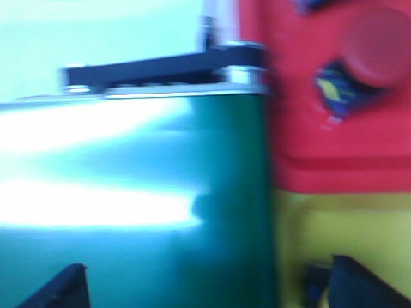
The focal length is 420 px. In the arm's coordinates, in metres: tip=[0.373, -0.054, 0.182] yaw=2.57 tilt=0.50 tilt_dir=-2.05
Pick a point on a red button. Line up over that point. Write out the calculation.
Red button: at (367, 57)
Going straight down, the gripper lands at: (225, 268)
Offset right in the picture ~ 0.071 m
Offset up in the picture ~ 0.099 m
Picture right, in the arm's axes = (cos(yaw), sin(yaw)) = (cos(2.57), sin(2.57)) = (-0.841, 0.541)
Picture up, in the arm's axes = (-sin(yaw), cos(yaw)) = (-0.541, -0.841)
Move = offset right * picture right + offset up * picture up = 0.071 * (-0.841, 0.541) + 0.099 * (-0.541, -0.841) = (-0.113, -0.045) m
Goal = tip + move = (0.373, -0.054) + (-0.113, -0.045) = (0.260, -0.099) m
Distance to move = sqrt((-0.113)**2 + (-0.045)**2) = 0.122 m
Lined up already (within 0.02 m)? 0.122 >= 0.02, so no
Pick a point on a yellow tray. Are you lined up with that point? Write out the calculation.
Yellow tray: at (397, 230)
Going straight down, the gripper lands at: (225, 268)
Offset right in the picture ~ 0.109 m
Offset up in the picture ~ 0.018 m
Picture right, in the arm's axes = (cos(yaw), sin(yaw)) = (cos(2.57), sin(2.57)) = (-0.841, 0.541)
Picture up, in the arm's axes = (-sin(yaw), cos(yaw)) = (-0.541, -0.841)
Move = offset right * picture right + offset up * picture up = 0.109 * (-0.841, 0.541) + 0.018 * (-0.541, -0.841) = (-0.101, 0.044) m
Goal = tip + move = (0.373, -0.054) + (-0.101, 0.044) = (0.272, -0.010) m
Distance to move = sqrt((-0.101)**2 + 0.044**2) = 0.110 m
Lined up (within 0.02 m)? 0.110 >= 0.02, so no
